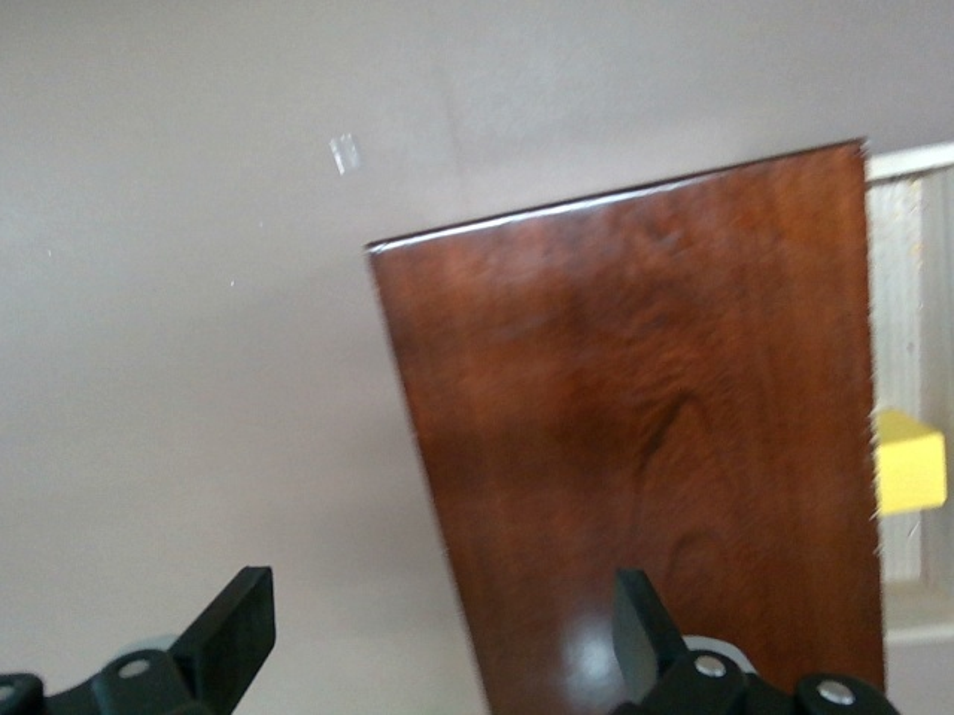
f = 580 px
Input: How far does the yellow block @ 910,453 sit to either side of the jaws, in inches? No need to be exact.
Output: The arm's lateral step to align the jaws with the yellow block @ 910,453 is 11 in to the right.
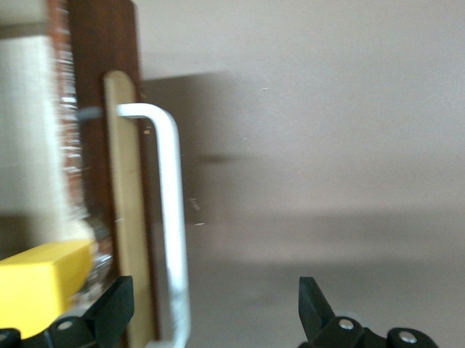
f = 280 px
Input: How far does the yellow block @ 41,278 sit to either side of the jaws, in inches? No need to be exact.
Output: The arm's lateral step to align the jaws with the yellow block @ 41,278 is 4 in to the left.
